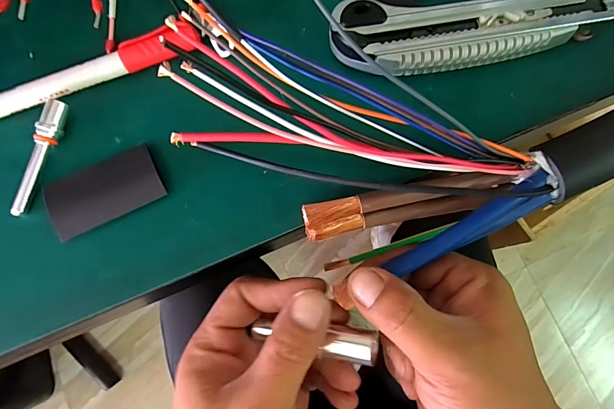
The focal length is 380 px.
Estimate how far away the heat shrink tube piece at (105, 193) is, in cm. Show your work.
Opposite edges: (49, 215), (157, 169)
True span ≈ 5.6 cm
Span in pixels = √((157 − 49)² + (215 − 169)²) = 117 px
Depth = focal length × true span ÷ span in pixels = 380 × 5.6 ÷ 117 = 18.2 cm
